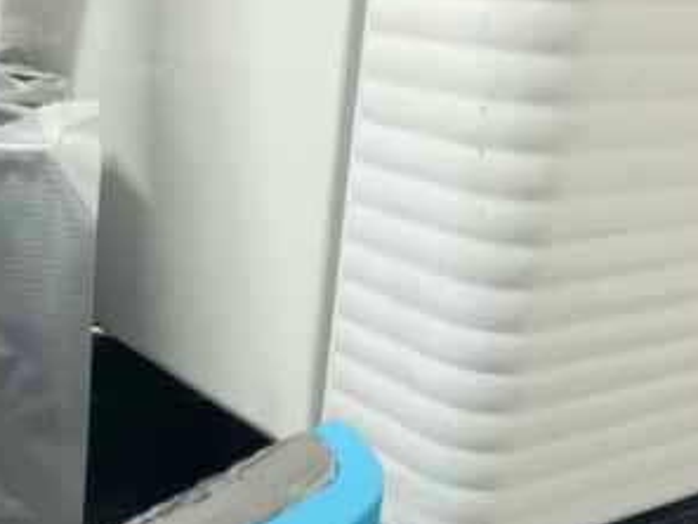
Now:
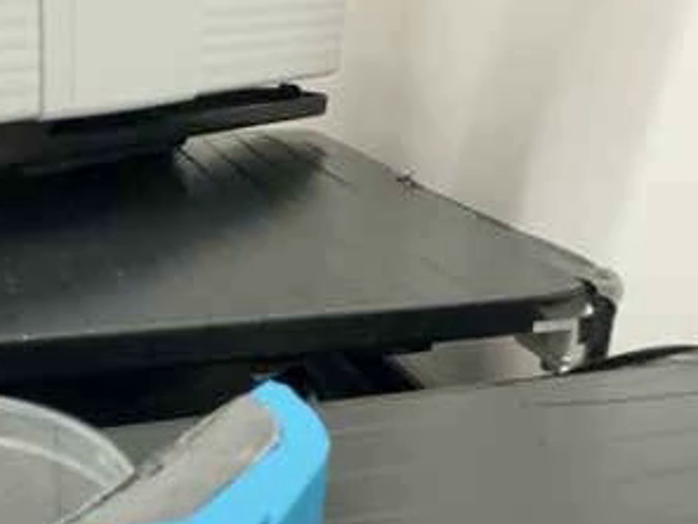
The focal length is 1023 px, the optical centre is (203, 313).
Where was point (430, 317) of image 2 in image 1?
out of view
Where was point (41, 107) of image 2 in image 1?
out of view
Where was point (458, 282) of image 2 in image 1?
out of view
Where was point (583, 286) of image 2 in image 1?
out of view
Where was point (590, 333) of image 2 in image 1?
out of view
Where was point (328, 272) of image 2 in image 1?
out of view
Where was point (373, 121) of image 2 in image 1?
out of view
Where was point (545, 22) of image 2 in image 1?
out of view
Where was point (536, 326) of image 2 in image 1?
out of view
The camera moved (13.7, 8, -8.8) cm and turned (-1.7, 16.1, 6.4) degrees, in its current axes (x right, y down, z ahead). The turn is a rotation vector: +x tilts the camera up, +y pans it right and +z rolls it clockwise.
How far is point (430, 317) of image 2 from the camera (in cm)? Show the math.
Same point in image 1: out of view, so can't triangulate
Depth by eye ≈ 31.1 cm
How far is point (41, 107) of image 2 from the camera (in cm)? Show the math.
Same point in image 1: out of view, so can't triangulate
Depth by eye ≈ 36.4 cm
